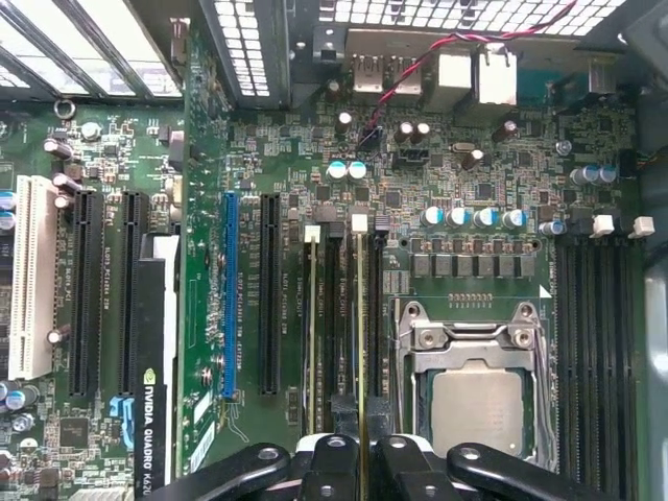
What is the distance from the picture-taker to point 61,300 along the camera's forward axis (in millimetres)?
184

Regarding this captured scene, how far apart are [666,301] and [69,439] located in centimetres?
28.8

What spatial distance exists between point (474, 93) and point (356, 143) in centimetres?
5.6

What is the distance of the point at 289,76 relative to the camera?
0.555 ft

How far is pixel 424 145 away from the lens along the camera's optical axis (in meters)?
0.20

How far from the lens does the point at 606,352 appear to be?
7.90 inches

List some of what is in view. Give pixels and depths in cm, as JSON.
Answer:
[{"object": "motherboard", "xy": [470, 189], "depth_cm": 20.2}]

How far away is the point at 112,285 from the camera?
0.614ft

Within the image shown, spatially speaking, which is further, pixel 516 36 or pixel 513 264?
pixel 513 264

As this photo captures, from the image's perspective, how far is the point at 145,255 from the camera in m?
0.12

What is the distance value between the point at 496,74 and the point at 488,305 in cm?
10.4

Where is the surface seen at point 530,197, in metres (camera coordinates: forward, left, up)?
(0.204, -0.099, 0.029)

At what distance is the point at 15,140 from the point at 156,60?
3.36 inches

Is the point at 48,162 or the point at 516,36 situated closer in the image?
the point at 516,36

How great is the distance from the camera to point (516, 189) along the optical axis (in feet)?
0.67

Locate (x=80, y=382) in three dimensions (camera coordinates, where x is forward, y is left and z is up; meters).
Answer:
(0.174, 0.107, -0.054)

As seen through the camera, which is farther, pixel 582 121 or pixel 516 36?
pixel 582 121

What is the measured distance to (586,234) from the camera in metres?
0.19
